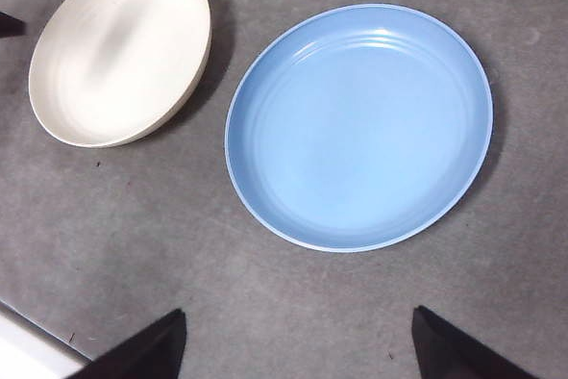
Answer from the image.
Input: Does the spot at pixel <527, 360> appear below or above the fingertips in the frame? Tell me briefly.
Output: In the frame, the spot at pixel <527, 360> is below the fingertips.
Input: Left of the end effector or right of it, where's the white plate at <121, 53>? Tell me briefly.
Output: Left, judging by the image.
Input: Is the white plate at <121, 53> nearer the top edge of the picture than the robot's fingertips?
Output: Yes.
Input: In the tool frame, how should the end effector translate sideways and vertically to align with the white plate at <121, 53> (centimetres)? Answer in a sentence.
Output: The in-plane displacement from the gripper axis to the white plate at <121, 53> amounts to 17.8 cm to the left and 6.8 cm up.
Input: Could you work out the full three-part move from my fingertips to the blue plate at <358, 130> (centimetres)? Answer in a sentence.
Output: It's 4.7 cm to the right, 1.3 cm up and 24.2 cm forward.
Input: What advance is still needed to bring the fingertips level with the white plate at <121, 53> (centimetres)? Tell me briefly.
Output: Around 36.3 cm to go.
